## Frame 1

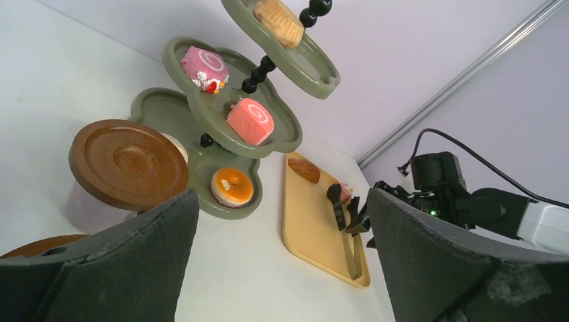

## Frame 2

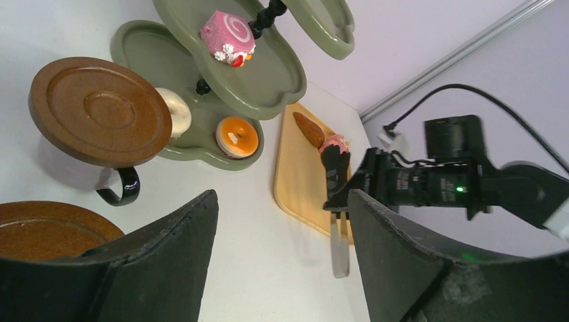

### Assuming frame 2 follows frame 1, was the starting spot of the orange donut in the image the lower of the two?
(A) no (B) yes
B

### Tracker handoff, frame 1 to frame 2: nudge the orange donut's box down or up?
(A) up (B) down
A

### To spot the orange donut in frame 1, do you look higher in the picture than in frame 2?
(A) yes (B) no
B

